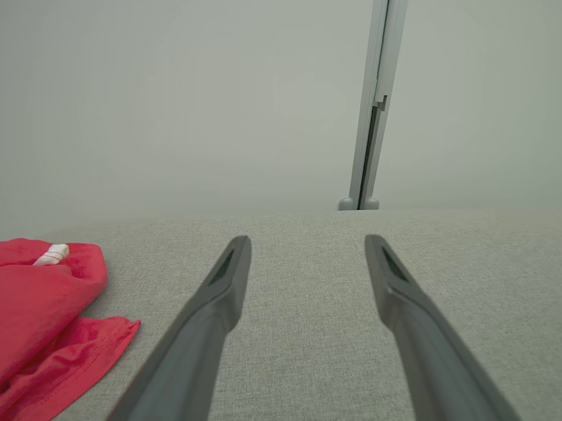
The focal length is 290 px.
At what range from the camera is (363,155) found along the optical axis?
2.410 ft

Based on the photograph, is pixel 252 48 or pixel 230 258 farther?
pixel 252 48

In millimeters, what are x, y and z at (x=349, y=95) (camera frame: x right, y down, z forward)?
(158, -267, 661)

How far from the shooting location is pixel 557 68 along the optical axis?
623 mm

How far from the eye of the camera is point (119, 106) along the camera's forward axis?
66.1 centimetres

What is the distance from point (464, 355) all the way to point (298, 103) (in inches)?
26.40

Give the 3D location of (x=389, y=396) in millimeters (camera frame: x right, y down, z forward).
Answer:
(73, 127, 182)

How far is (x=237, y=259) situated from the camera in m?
0.10

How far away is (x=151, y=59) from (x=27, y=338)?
589mm

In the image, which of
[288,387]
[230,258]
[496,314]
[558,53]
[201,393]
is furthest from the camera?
[558,53]

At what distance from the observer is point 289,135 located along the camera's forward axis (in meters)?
0.70

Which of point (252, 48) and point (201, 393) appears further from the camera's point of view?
point (252, 48)

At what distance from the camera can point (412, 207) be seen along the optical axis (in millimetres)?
796

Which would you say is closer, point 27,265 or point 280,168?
point 27,265

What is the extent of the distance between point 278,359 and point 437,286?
17.4 cm

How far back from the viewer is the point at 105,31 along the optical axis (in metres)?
0.60

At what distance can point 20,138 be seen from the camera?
682 mm

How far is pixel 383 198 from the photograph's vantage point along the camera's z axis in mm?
789

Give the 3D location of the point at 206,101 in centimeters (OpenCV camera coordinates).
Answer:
(-16.1, -23.9, 66.2)

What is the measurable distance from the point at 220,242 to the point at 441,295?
25.6 cm

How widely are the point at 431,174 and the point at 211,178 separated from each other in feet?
1.91

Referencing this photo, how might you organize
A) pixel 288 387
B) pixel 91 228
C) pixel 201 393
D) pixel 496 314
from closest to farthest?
pixel 201 393 < pixel 288 387 < pixel 496 314 < pixel 91 228
